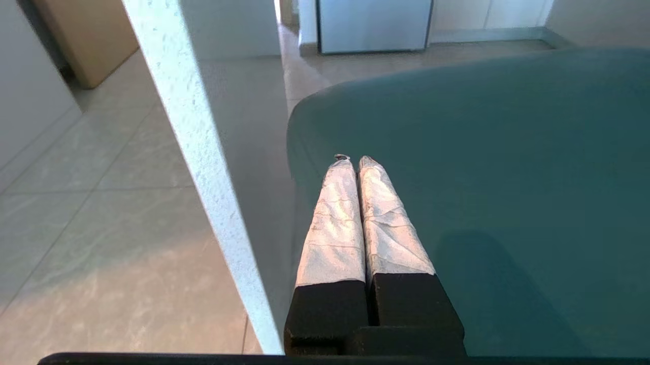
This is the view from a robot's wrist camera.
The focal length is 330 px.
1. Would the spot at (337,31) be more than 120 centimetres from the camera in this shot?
yes
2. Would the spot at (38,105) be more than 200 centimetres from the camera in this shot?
no
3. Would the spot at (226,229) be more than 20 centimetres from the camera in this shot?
yes
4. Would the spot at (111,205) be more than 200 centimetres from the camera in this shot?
no
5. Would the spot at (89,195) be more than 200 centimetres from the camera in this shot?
no
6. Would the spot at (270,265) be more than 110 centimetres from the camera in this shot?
no
